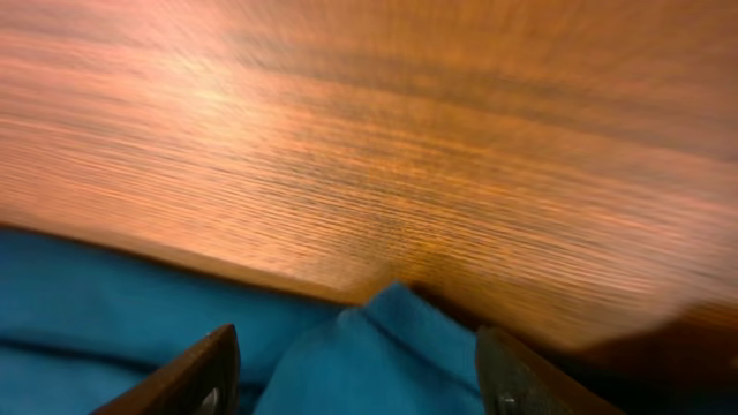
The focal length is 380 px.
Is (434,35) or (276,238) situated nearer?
(434,35)

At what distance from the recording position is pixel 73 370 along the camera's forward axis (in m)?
0.203

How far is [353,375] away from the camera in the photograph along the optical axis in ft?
0.526

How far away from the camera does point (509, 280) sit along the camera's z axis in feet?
0.485

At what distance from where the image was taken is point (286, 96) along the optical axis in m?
0.153

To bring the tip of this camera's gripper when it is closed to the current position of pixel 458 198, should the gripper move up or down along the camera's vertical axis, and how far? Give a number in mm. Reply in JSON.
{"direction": "up", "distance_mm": 38}

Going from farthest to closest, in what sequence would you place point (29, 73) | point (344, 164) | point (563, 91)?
point (29, 73) > point (344, 164) > point (563, 91)

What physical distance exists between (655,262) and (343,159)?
122 mm

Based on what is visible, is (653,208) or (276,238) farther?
(276,238)

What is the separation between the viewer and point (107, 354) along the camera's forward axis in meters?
0.201

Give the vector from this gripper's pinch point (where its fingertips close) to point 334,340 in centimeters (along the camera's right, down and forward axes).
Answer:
(-1.3, 2.4, 6.8)

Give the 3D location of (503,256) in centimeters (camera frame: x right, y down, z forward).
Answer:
(5.4, 2.0, 14.6)

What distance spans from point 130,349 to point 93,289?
0.122 ft

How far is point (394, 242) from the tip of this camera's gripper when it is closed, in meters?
0.065

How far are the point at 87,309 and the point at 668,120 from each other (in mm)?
275

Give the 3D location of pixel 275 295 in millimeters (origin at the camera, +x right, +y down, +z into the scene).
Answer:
(-42, 42, 174)

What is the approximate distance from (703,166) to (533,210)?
55mm

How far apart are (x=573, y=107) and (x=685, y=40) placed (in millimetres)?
37

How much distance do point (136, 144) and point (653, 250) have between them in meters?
0.219

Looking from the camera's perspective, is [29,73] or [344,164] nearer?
[344,164]

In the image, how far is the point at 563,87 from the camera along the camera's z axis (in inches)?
5.10

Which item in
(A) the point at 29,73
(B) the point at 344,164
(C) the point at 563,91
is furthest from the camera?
(A) the point at 29,73

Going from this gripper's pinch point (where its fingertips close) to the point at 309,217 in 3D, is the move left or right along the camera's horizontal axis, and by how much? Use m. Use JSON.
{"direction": "left", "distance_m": 0.024}

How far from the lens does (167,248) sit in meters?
0.182

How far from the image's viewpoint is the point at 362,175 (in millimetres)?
152

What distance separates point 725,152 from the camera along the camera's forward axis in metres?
0.123

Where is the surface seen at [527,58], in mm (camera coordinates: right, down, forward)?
(57, -52, 130)
